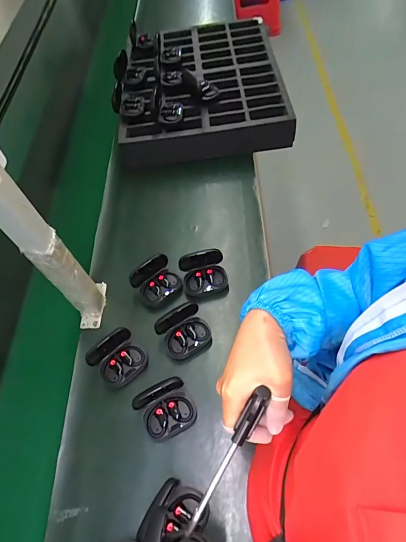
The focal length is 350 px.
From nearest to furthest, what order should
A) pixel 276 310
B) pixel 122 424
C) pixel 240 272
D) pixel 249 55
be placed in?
pixel 276 310 < pixel 122 424 < pixel 240 272 < pixel 249 55

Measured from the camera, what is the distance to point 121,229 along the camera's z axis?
2.631 ft

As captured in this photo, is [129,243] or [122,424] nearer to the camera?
[122,424]

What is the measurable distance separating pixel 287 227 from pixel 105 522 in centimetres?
158.3

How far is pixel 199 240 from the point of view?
78.7 centimetres

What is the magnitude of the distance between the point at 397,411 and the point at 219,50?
1043mm

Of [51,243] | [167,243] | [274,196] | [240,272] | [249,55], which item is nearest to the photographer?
[51,243]

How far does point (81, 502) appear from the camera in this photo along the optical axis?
1.814 ft

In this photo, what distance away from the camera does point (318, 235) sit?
1942mm

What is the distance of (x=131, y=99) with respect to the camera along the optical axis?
0.90 meters

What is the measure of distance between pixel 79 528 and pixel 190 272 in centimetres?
45.9

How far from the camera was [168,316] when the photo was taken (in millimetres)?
633

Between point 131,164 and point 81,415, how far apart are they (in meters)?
0.57

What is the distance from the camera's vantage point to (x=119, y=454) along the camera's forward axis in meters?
0.59

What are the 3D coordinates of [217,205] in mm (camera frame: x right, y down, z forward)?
(35, -154, 834)

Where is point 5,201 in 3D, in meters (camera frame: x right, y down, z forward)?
(-0.243, -0.086, 0.435)

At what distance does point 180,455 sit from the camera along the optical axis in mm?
568

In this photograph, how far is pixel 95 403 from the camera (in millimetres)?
620

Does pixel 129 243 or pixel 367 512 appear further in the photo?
pixel 129 243

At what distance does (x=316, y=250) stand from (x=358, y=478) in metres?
0.86

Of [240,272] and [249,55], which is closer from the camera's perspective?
[240,272]

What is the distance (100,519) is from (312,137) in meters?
1.45

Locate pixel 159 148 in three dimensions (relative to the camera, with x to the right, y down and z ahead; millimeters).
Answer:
(-105, -296, 852)
